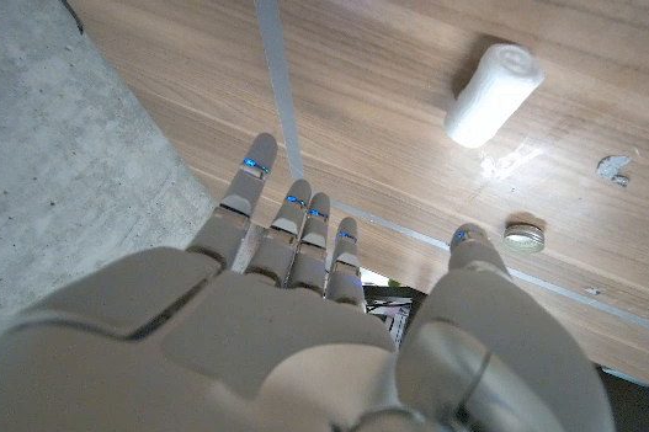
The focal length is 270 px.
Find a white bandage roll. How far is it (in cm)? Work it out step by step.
Pixel: (507, 75)
Endpoints: (471, 79), (511, 114)
Apparent size = √((511 − 471)² + (114 − 79)²) = 53 px
Actual size ≈ 3.0 cm
Depth = focal length × actual size / apparent size = 270 × 3.0 / 53 = 15.3 cm
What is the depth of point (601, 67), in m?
0.15
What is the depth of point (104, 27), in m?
0.26
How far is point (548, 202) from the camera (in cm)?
24.9
